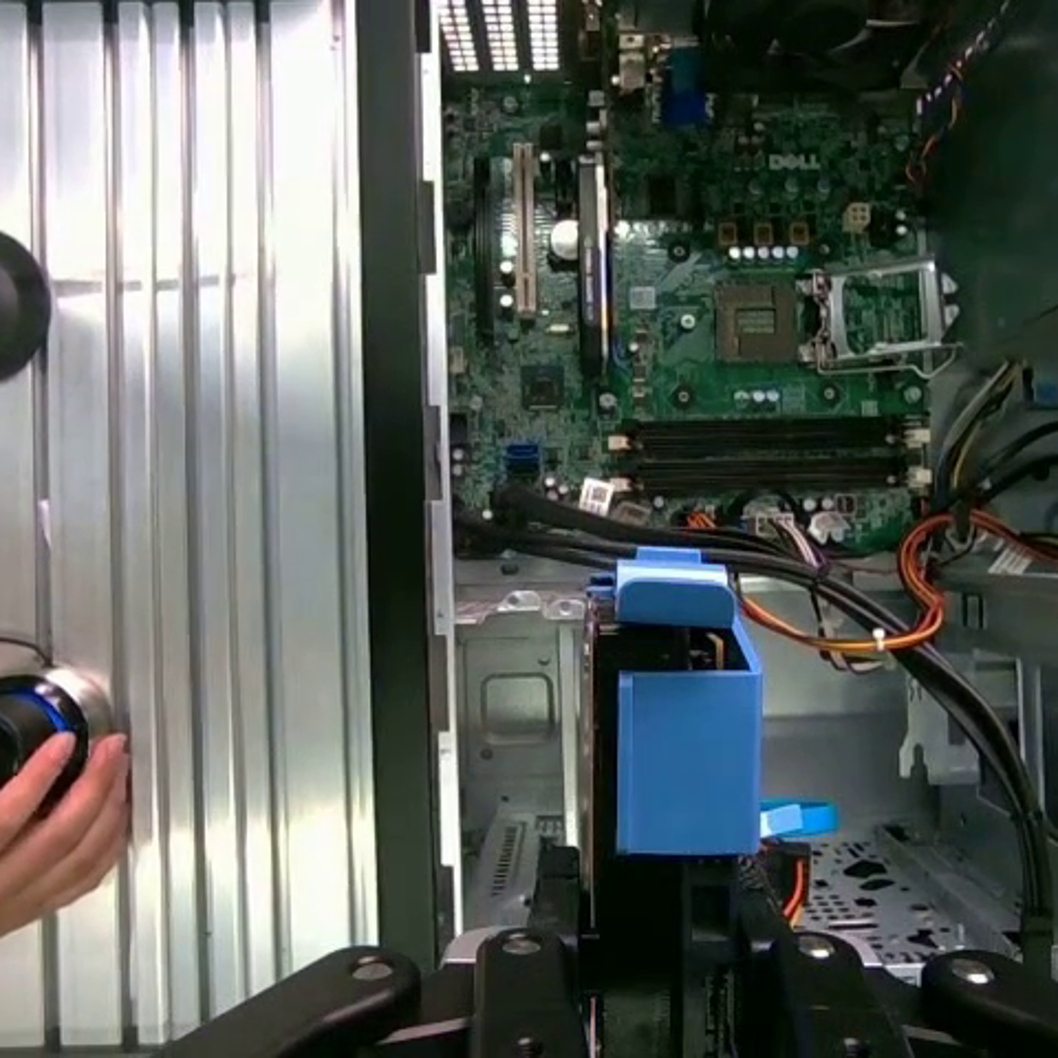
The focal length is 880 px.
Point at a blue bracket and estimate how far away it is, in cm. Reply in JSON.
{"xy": [691, 726], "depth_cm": 11.4}
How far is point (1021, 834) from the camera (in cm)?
32.4
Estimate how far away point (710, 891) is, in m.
0.119
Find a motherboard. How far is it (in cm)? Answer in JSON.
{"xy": [695, 331], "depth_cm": 44.4}
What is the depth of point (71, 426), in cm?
45.2
